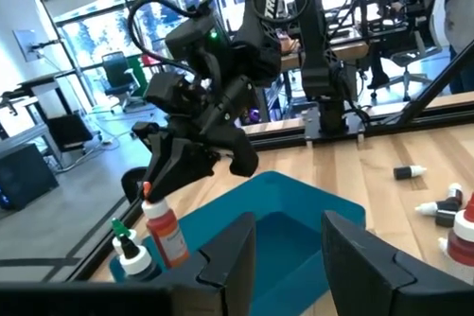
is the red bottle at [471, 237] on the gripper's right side yes
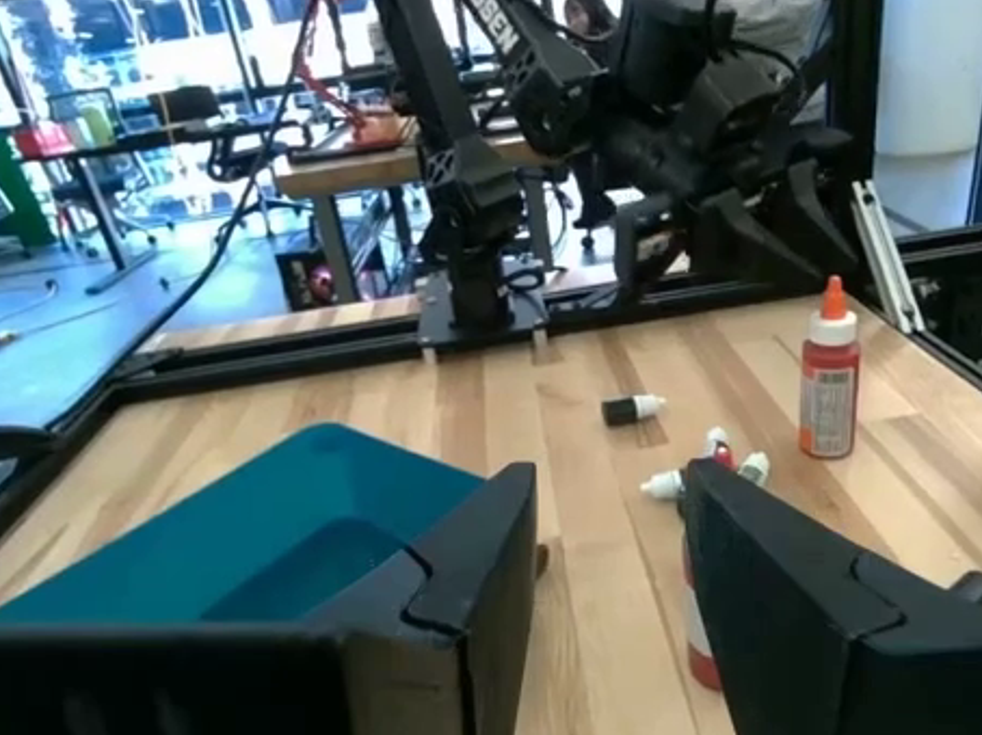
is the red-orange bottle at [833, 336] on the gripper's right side yes
